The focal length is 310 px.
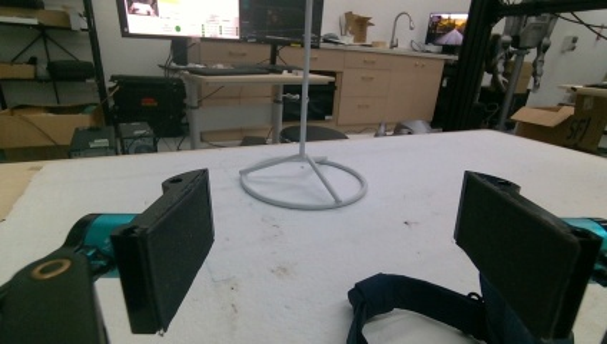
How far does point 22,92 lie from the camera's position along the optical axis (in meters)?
2.41

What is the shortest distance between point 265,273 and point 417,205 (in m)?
0.18

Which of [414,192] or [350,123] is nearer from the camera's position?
[414,192]

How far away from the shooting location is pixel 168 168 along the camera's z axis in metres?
0.36

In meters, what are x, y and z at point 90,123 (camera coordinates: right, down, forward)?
(-1.440, -0.325, 2.086)

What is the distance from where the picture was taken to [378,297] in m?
0.17

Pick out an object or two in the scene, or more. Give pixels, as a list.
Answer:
- bow tie [421, 304]

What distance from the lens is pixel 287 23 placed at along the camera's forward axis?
74.56 inches

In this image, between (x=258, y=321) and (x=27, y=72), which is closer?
(x=258, y=321)

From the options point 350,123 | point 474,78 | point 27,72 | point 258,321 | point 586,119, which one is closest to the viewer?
point 258,321

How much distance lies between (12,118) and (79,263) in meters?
2.60

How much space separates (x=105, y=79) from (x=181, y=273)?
10.384ft

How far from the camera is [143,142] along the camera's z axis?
154.4cm

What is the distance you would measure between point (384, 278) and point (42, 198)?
0.30 metres

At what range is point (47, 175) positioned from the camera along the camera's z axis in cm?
32.0

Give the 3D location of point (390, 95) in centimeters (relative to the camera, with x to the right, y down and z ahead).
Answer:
(91.9, -81.7, 330.5)

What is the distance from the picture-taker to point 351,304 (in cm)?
18.3

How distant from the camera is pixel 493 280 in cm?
8.3
